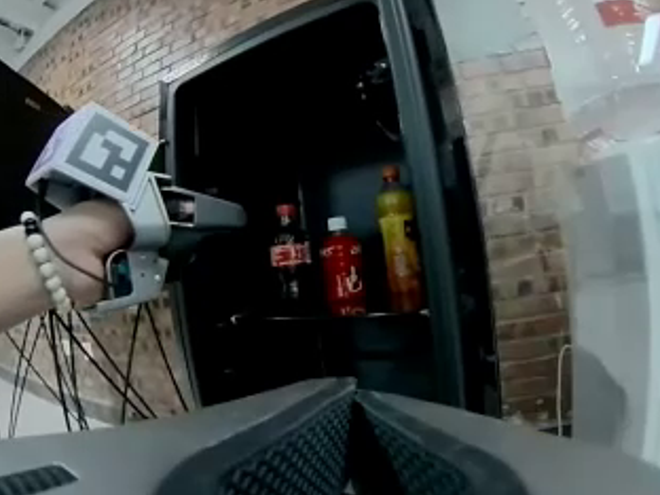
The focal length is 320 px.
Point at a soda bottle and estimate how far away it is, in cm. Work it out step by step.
Location: (345, 290)
Edges: (337, 216), (347, 313)
Size in pixels = √((347 − 337)² + (313 − 216)²) = 98 px
Actual size ≈ 16.0 cm
Distance = focal length × actual size ÷ size in pixels = 320 × 16.0 ÷ 98 = 52.2 cm
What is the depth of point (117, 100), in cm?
125.3
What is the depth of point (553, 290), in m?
0.829
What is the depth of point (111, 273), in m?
0.212
